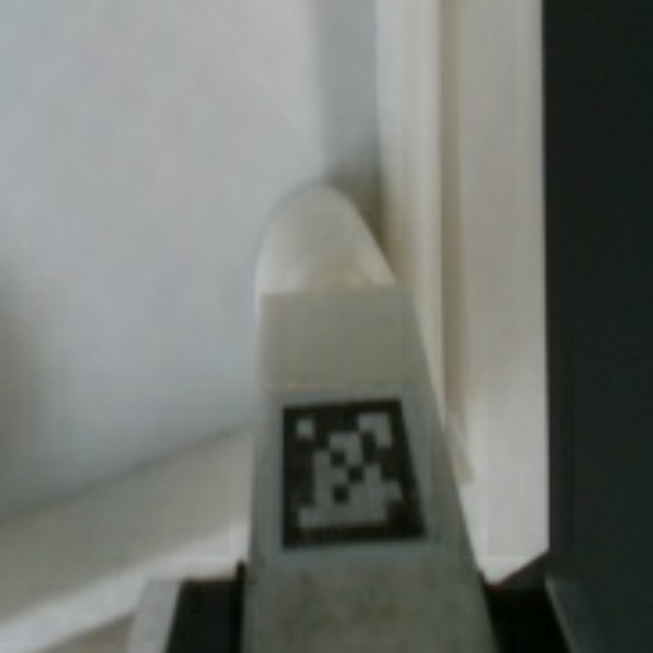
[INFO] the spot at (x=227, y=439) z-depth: 155 mm.
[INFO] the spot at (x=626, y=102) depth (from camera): 163 mm.
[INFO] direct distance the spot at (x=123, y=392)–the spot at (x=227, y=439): 28 mm.
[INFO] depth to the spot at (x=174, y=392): 150 mm.
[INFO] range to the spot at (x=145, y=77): 135 mm.
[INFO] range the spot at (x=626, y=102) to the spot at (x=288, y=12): 98 mm.
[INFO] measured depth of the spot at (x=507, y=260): 135 mm.
